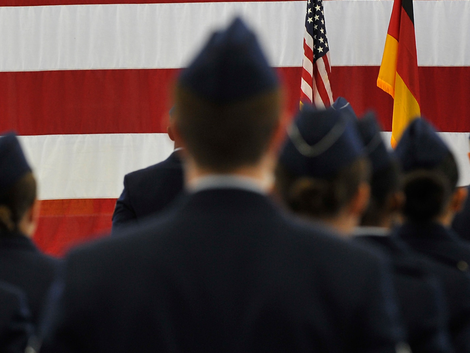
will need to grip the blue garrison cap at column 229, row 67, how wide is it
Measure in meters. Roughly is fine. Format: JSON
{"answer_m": 0.2}
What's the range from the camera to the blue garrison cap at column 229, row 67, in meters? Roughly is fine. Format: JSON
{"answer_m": 3.0}
